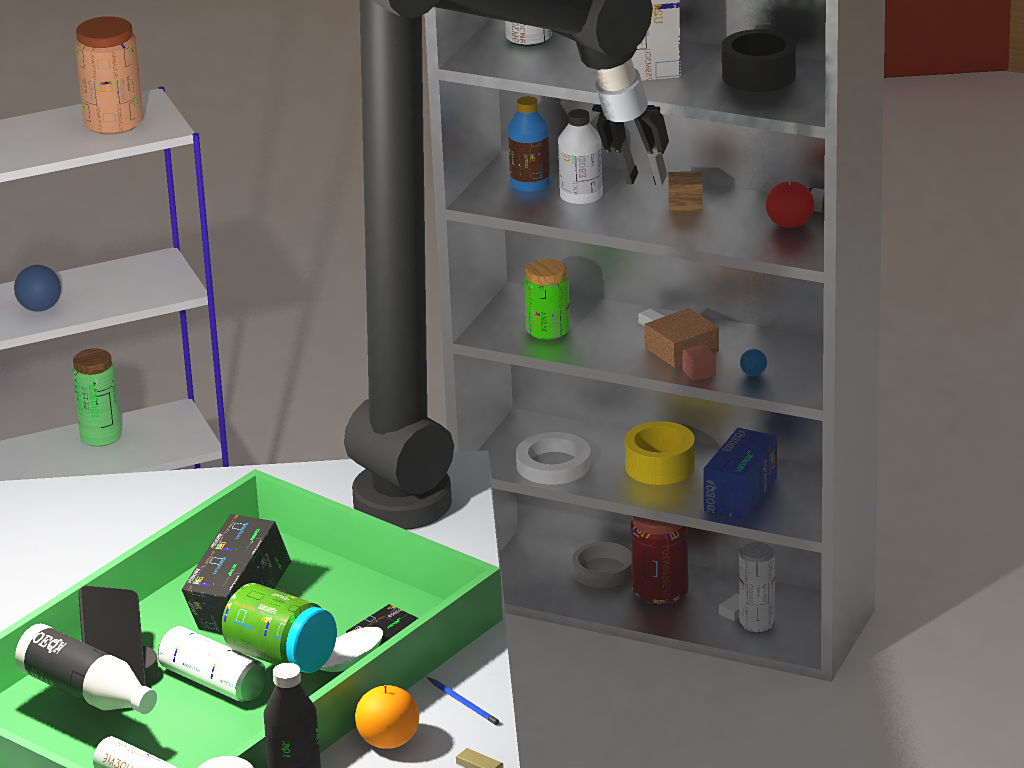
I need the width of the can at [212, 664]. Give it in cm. 5 cm
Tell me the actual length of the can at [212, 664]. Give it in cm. 14 cm
